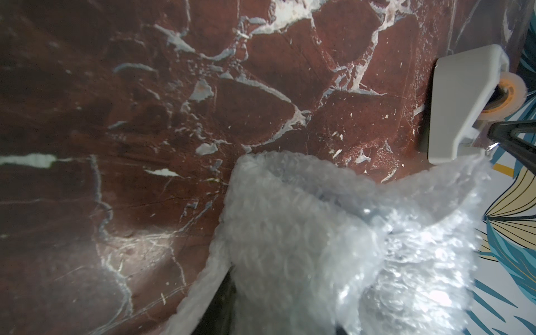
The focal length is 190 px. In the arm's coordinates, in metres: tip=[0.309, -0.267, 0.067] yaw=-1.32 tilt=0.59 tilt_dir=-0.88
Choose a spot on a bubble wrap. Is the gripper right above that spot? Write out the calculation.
Bubble wrap: at (308, 282)
Going straight down, the gripper lands at: (231, 226)
Error right in the image ≈ -0.002 m
Error up in the image ≈ 0.020 m, after correcting for the viewing angle (in raw pixels, the point is below the landing spot)
Image right, in the arm's axes = (cos(yaw), sin(yaw)) = (cos(-1.32), sin(-1.32)) = (0.248, -0.969)
Image up, in the arm's axes = (-sin(yaw), cos(yaw)) = (0.969, 0.248)
Move = error right · image right + error up · image up = -0.002 · (0.248, -0.969) + 0.020 · (0.969, 0.248) = (0.019, 0.007) m
Target = tip + move = (0.309, -0.267) + (0.019, 0.007) = (0.328, -0.260) m
Distance to move = √(0.019² + 0.007²) = 0.02025 m
Lined up (within 0.02 m)? 0.02025 ≥ 0.02, so no
